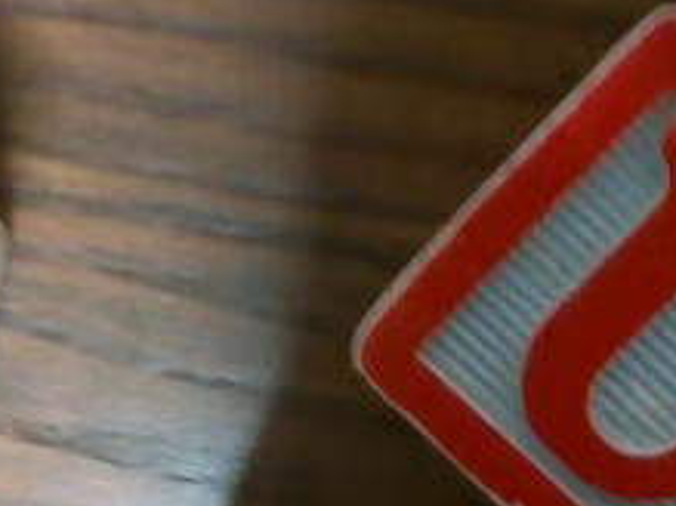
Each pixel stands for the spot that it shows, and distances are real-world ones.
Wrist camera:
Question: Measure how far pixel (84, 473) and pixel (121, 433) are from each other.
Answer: 6 mm

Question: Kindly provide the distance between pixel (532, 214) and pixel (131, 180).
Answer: 48 mm

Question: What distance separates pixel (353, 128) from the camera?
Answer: 92 mm

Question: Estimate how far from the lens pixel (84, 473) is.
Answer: 102 mm

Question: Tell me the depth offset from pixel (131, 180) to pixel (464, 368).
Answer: -35 mm

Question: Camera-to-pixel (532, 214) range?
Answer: 61 mm

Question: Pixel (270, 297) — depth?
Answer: 96 mm

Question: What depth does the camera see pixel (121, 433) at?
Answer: 101 mm

